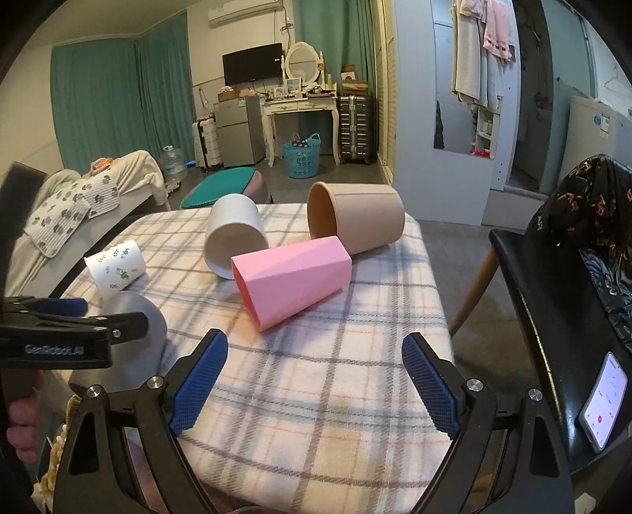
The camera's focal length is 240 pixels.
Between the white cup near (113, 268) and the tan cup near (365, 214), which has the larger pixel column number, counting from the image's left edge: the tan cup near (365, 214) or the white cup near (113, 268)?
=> the tan cup
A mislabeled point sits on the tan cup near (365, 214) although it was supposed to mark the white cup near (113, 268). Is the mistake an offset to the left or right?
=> right
